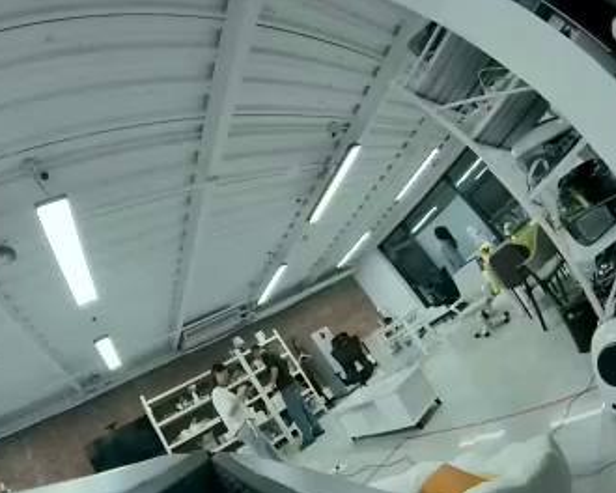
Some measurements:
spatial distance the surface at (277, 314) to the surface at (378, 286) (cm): 254
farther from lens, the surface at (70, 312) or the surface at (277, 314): surface at (277, 314)
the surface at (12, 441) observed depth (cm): 219
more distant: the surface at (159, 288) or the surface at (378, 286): surface at (378, 286)
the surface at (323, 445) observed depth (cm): 319
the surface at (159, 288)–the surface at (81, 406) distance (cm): 277
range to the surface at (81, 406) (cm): 321
